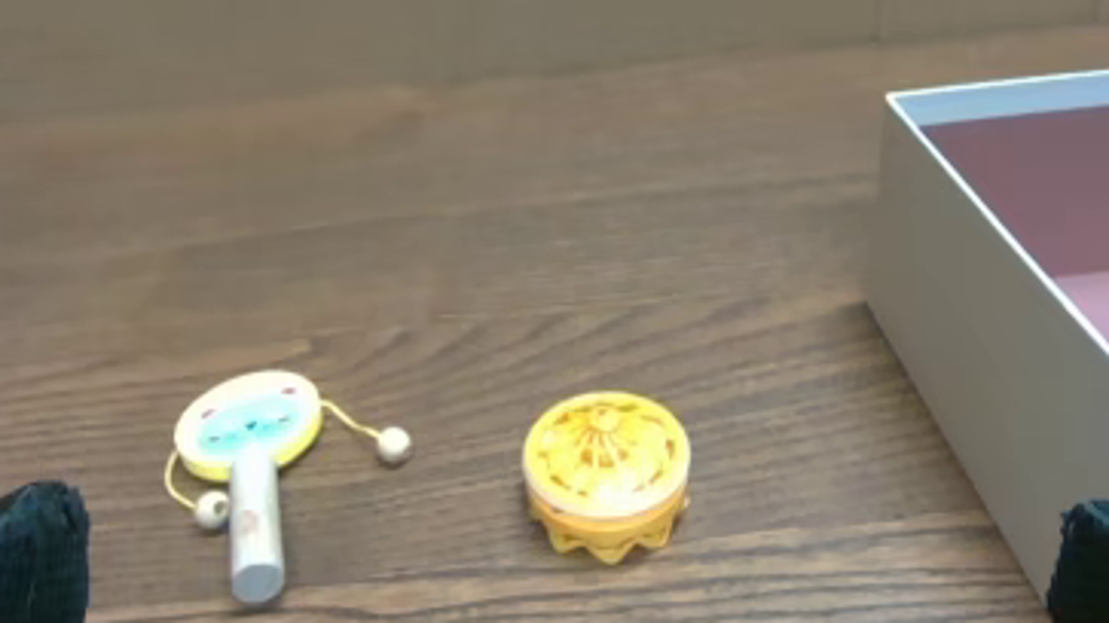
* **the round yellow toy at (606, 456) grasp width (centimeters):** 4.8
